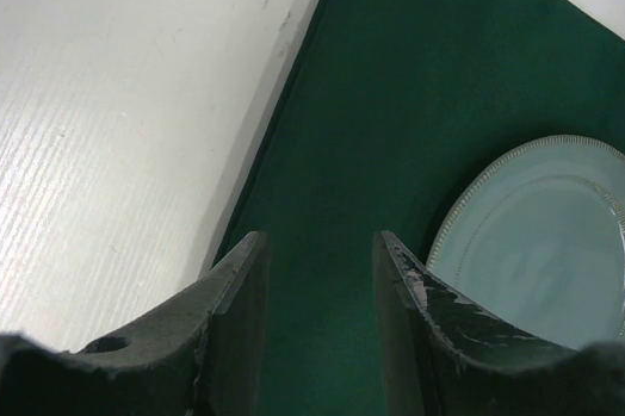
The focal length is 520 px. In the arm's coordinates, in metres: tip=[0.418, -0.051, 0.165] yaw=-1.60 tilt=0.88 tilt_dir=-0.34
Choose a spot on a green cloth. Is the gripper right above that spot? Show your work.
Green cloth: pixel (457, 66)
Spot straight below the gripper: (226, 197)
Error right in the picture ≈ 0.148 m
Error up in the picture ≈ 0.080 m
Picture right, in the arm's axes = (cos(yaw), sin(yaw)) = (cos(-1.60), sin(-1.60)) = (-0.029, -1.000)
Picture up, in the arm's axes = (-sin(yaw), cos(yaw)) = (1.000, -0.029)
Move = error right × picture right + error up × picture up = 0.148 × (-0.029, -1.000) + 0.080 × (1.000, -0.029) = (0.076, -0.150) m
New position = tip + move = (0.418, -0.051) + (0.076, -0.150) = (0.494, -0.201) m
Distance to move = √(0.076² + (-0.150)²) = 0.168 m
Lined up (within 0.02 m)? 0.168 ≥ 0.02, so no
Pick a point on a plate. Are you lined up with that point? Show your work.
Plate: pixel (551, 242)
Spot straight below the gripper: (226, 197)
Error right in the picture ≈ 0.227 m
Error up in the picture ≈ -0.039 m
Picture right, in the arm's axes = (cos(yaw), sin(yaw)) = (cos(-1.60), sin(-1.60)) = (-0.029, -1.000)
Picture up, in the arm's axes = (-sin(yaw), cos(yaw)) = (1.000, -0.029)
Move = error right × picture right + error up × picture up = 0.227 × (-0.029, -1.000) + (-0.039) × (1.000, -0.029) = (-0.046, -0.226) m
New position = tip + move = (0.418, -0.051) + (-0.046, -0.226) = (0.372, -0.277) m
Distance to move = √((-0.046)² + (-0.226)²) = 0.231 m
Lined up (within 0.02 m)? 0.231 ≥ 0.02, so no
